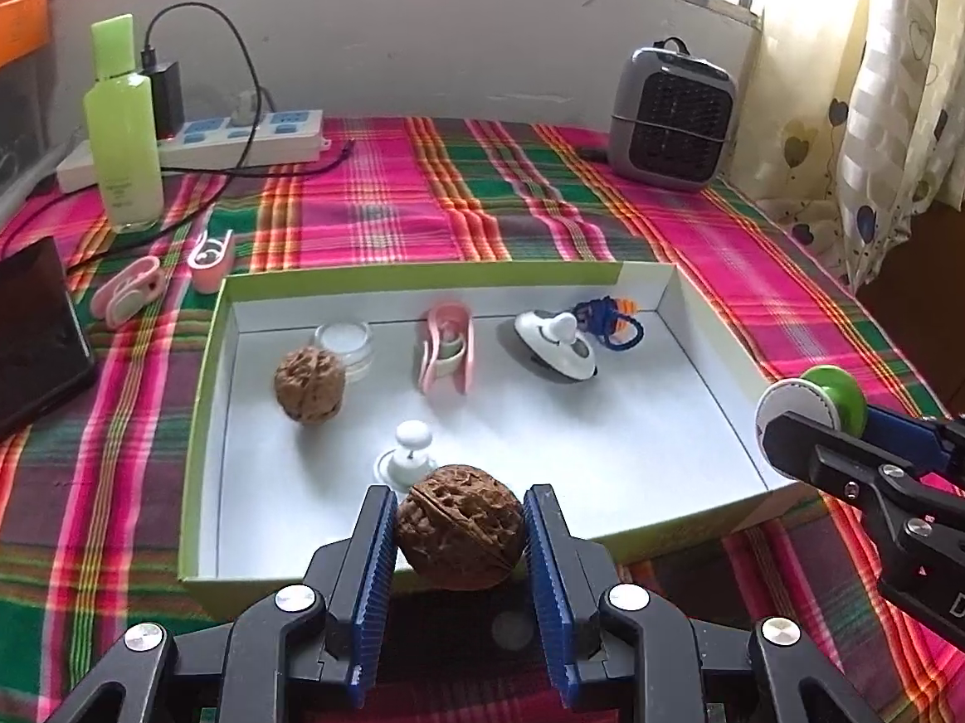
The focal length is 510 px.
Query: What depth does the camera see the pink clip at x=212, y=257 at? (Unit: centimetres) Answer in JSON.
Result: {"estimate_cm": 27}
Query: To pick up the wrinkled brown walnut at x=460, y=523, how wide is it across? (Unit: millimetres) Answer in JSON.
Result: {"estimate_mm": 28}
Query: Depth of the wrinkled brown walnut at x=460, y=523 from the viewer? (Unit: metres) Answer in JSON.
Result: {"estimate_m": 0.10}
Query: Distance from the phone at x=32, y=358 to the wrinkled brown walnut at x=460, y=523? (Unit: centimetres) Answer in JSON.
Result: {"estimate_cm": 24}
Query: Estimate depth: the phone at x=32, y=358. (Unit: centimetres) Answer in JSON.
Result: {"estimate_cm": 20}
